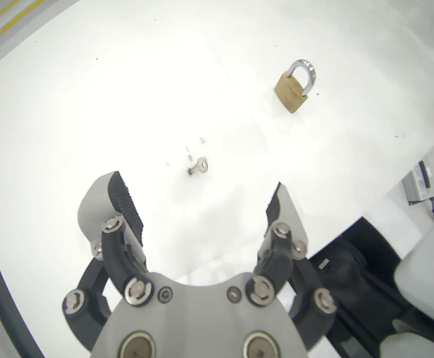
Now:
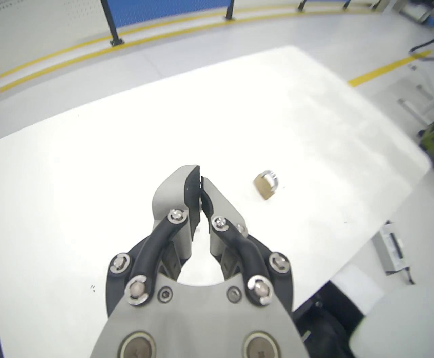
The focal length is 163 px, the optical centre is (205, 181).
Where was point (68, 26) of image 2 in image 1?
out of view
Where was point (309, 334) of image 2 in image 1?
[327, 262]
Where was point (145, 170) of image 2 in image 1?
[126, 90]
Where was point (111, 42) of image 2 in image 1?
out of view
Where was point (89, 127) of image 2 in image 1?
[50, 49]
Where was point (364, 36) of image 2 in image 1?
out of view
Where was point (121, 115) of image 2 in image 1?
[85, 24]
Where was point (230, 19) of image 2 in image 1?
out of view
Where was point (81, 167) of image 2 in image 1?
[50, 101]
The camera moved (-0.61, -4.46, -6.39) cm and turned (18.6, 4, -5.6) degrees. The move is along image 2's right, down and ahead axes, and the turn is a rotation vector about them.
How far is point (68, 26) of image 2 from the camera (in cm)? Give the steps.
Same point in image 1: out of view, so can't triangulate
Depth by eye ≈ 125.7 cm
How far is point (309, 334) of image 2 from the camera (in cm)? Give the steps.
Same point in image 1: (327, 262)
Lens distortion: too large to triangulate
Depth by eye ≈ 47.8 cm
